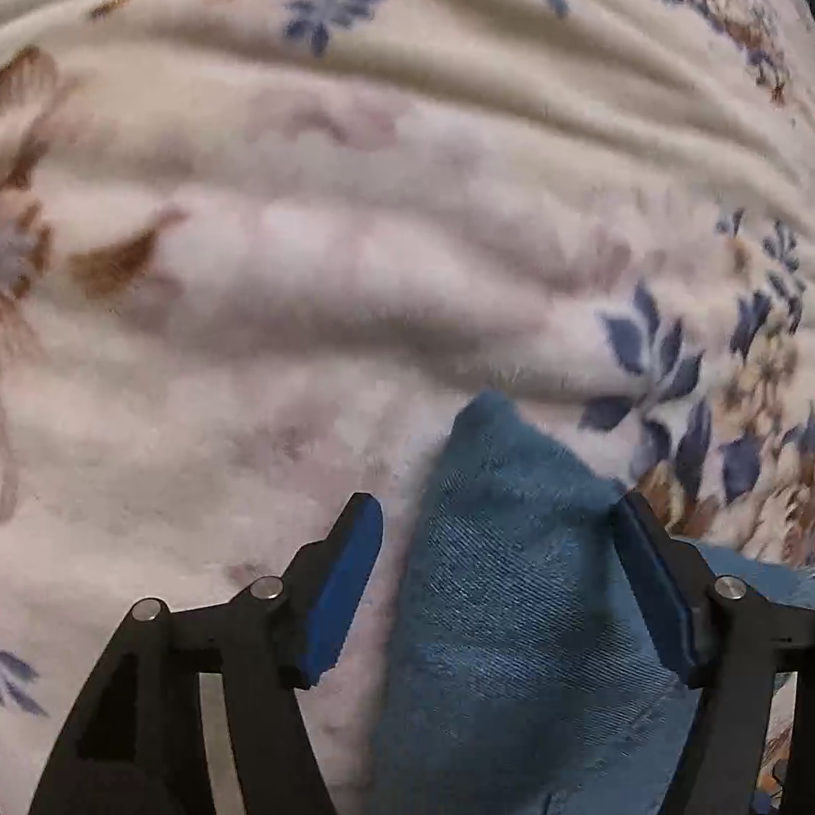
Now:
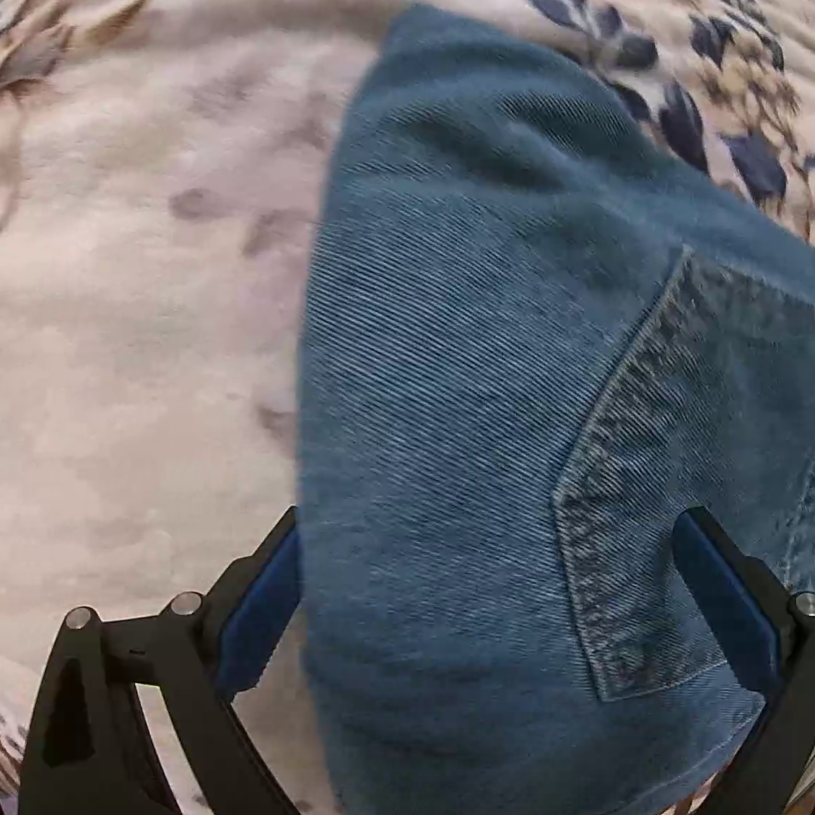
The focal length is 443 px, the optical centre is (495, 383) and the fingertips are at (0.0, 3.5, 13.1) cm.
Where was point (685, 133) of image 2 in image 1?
[692, 456]
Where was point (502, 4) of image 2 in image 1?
[581, 345]
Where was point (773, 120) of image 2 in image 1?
[770, 405]
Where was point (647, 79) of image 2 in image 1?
[680, 407]
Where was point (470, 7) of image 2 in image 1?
[548, 357]
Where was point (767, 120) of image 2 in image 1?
[765, 409]
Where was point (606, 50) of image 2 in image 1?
[659, 389]
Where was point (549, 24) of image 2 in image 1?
[619, 372]
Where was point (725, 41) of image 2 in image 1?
[758, 326]
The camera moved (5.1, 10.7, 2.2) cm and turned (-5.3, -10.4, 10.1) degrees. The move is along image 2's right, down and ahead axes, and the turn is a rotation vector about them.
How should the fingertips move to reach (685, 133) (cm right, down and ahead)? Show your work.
In image 1: (692, 456)
Lens distortion: too large to triangulate
Depth by eye: about 15.4 cm
Right of the camera: about 8.1 cm
Down from the camera: about -10.7 cm
Offset = (right, down, depth) - fingertips = (8.1, -10.7, 15.4) - (0.0, 3.5, 13.1) = (8.1, -14.2, 2.3) cm
If I closed now, would that point be between the fingertips? no
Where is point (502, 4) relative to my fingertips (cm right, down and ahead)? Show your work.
In image 1: (581, 345)
Lens distortion: too large to triangulate
Depth by eye: about 12.1 cm
Right of the camera: about 0.3 cm
Down from the camera: about -14.3 cm
Offset = (right, down, depth) - fingertips = (0.3, -14.3, 12.1) - (0.0, 3.5, 13.1) = (0.3, -17.8, -1.0) cm
If I closed now, would that point be between the fingertips? no
